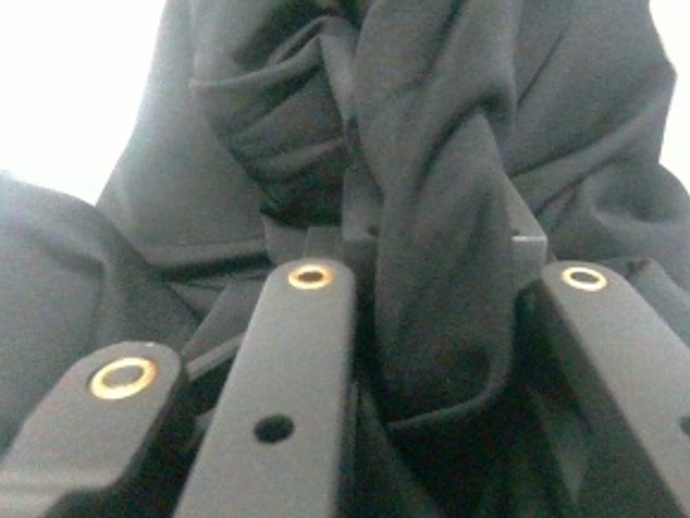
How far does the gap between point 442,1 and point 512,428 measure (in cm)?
7.0

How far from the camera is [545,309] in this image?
72 mm

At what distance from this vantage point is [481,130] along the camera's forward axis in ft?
0.262

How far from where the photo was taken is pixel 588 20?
11.7cm

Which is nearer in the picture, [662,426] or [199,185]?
[662,426]

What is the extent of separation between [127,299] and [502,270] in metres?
0.095

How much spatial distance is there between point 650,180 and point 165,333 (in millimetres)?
128

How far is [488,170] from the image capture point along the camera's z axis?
77mm

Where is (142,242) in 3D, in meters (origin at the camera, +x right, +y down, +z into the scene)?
(-0.052, -0.004, 0.139)

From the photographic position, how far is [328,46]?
0.340 feet

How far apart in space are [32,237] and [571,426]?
5.10 inches

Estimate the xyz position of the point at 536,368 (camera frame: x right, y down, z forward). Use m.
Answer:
(0.029, 0.016, 0.076)

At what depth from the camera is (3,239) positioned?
134mm

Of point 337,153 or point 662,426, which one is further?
point 337,153

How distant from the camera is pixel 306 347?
0.210 ft

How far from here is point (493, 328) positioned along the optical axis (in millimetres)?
77

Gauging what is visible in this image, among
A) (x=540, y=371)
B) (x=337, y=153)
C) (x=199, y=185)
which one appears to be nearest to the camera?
(x=540, y=371)

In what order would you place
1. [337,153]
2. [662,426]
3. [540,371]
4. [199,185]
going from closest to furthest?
[662,426] → [540,371] → [337,153] → [199,185]

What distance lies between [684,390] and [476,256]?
0.033 metres

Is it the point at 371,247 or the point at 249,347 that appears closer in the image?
the point at 249,347

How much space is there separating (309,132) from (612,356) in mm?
79

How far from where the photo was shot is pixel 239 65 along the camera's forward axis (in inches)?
4.55

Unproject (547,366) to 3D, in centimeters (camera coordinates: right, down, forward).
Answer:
(2.9, 1.6, 7.3)
